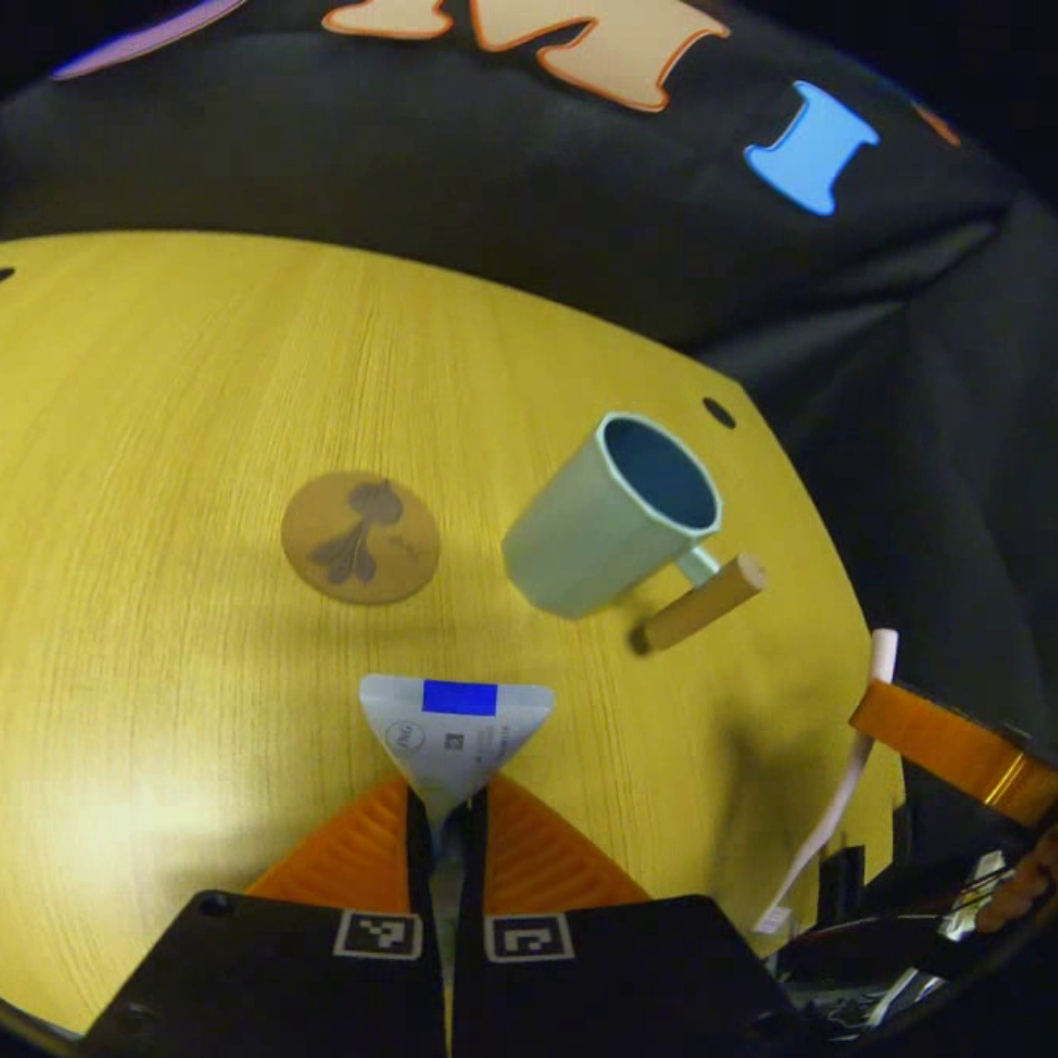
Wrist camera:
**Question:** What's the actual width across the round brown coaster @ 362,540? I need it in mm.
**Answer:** Approx. 79 mm

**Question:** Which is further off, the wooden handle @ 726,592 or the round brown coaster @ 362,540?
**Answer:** The round brown coaster

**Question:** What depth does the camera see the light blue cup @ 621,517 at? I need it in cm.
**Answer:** Approx. 19.8 cm

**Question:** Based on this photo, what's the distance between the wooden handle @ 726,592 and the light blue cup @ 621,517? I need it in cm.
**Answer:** Approx. 6.4 cm

